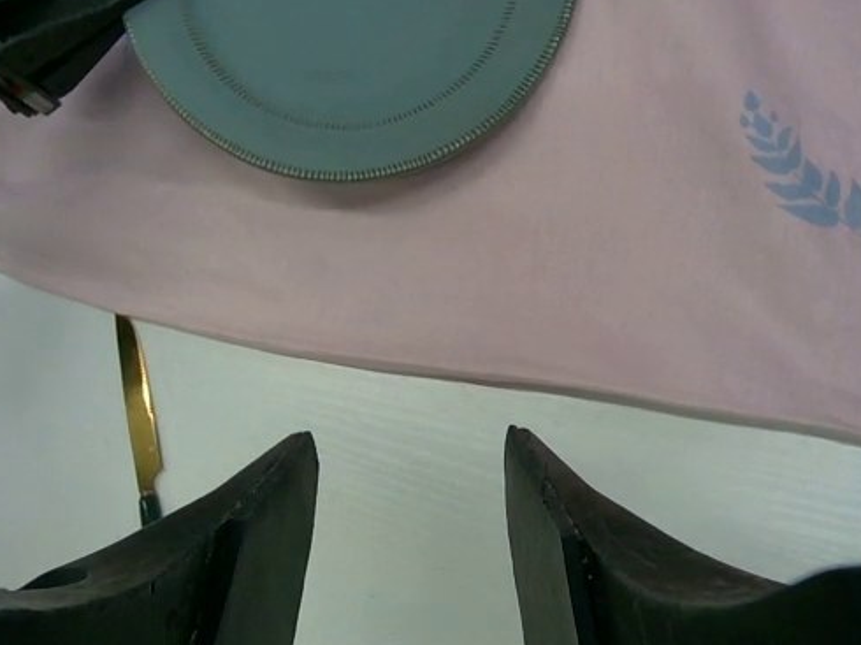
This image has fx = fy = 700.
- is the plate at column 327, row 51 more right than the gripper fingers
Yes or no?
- no
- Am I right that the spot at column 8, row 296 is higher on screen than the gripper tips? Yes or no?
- Yes.
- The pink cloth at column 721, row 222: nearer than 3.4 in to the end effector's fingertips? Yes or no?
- no
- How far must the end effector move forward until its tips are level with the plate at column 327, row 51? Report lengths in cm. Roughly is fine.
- Around 25 cm forward.
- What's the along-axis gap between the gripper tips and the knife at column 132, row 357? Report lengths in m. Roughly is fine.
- Roughly 0.18 m ahead of the tips.
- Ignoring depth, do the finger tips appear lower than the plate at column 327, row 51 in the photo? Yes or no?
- Yes.
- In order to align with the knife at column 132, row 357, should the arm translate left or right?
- The answer is left.
